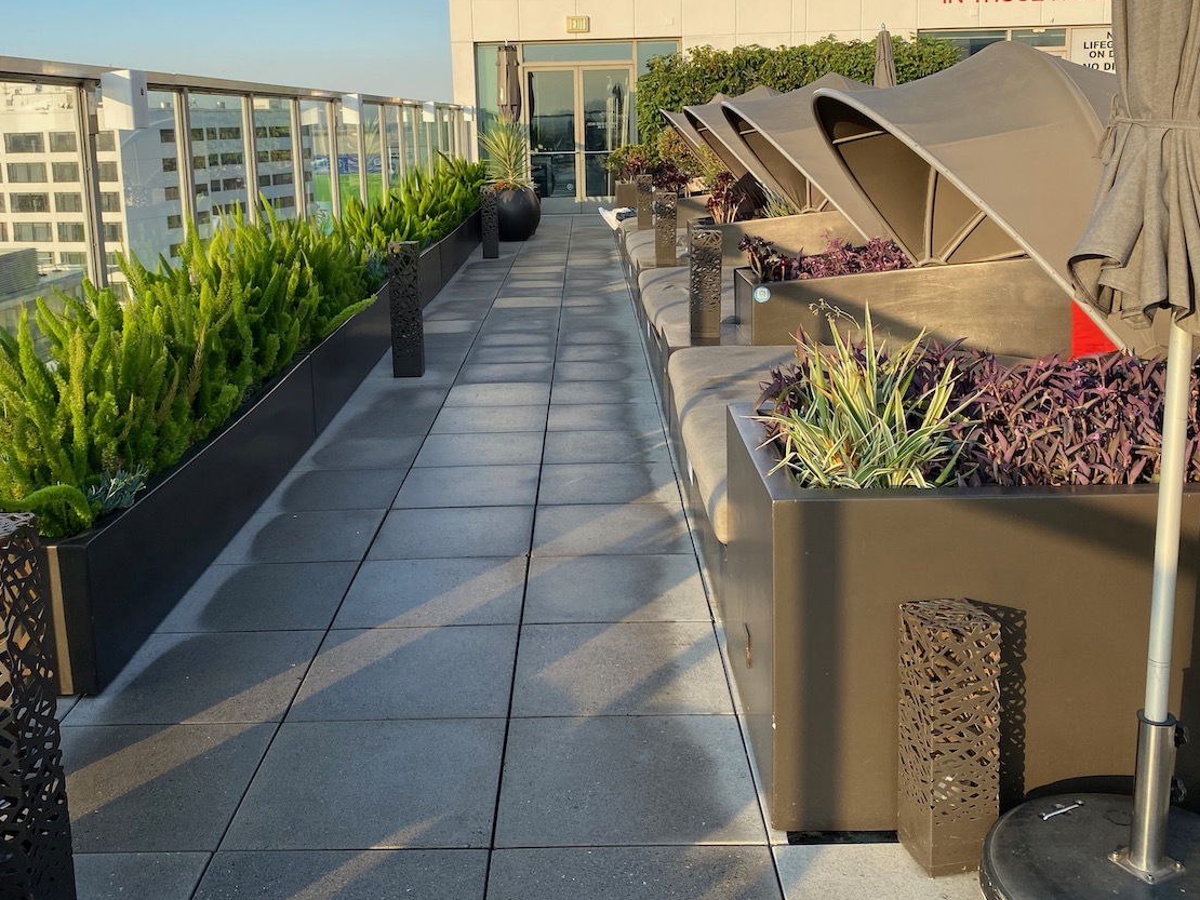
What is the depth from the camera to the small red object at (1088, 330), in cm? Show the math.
Opposite edges: (1071, 300), (1116, 350)
Physical size parallel to the image plane ~ 31.7 cm
Apparent size = sqrt((1116 - 1071)**2 + (350 - 300)**2) = 67 px
Focal length ~ 1180 px
Depth = focal length * physical size / apparent size = 1180 * 31.7 / 67 = 558.3 cm
